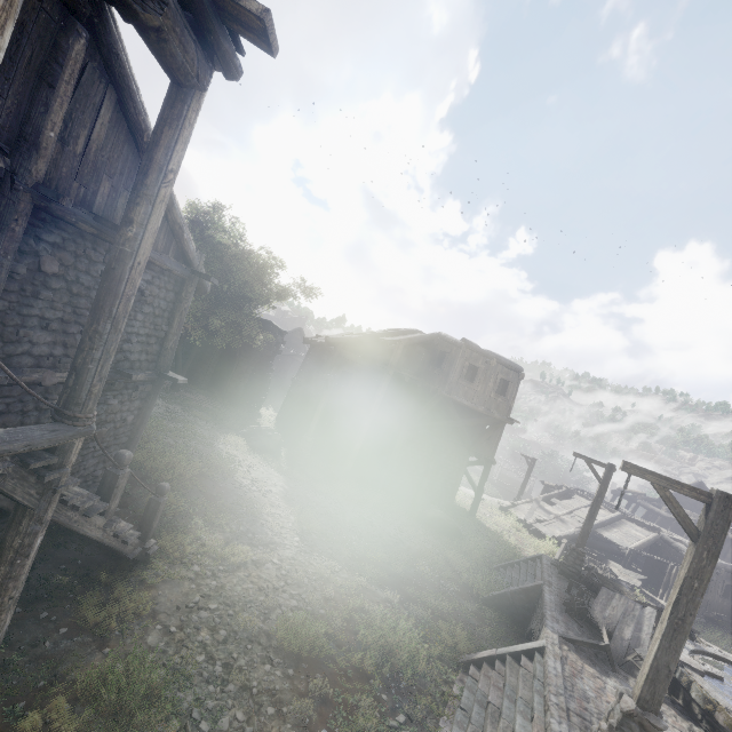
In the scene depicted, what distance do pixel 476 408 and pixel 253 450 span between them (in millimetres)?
11824

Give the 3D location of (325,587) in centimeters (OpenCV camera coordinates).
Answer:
(-113, 616, 1019)

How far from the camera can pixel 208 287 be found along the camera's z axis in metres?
10.8

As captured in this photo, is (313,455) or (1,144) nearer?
(1,144)

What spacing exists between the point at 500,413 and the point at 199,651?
58.0 feet

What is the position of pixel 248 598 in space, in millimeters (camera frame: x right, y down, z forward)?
(-2748, 5455, 8578)

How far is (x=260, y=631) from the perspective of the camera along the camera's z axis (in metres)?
7.77

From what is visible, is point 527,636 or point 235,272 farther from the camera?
point 235,272

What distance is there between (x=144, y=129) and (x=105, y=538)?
7.40 m

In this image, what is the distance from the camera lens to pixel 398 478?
2098cm

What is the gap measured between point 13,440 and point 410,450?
18718 millimetres

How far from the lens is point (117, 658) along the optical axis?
6.06 m

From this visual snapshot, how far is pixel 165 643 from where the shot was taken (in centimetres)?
664

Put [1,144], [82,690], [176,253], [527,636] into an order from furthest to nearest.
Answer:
[527,636], [176,253], [82,690], [1,144]

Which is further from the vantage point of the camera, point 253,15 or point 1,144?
point 1,144

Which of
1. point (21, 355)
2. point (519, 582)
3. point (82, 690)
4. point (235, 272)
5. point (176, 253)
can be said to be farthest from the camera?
point (235, 272)

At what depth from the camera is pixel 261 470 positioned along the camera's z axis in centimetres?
1588

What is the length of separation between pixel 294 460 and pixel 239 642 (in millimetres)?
11885

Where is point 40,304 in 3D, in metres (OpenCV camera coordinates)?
(-5.50, -1.03, 6.19)

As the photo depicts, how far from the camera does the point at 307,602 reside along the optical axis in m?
9.23

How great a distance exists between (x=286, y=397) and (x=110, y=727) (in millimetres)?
21071

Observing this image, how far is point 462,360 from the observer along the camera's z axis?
19359 millimetres

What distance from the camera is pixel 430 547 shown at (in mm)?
15961
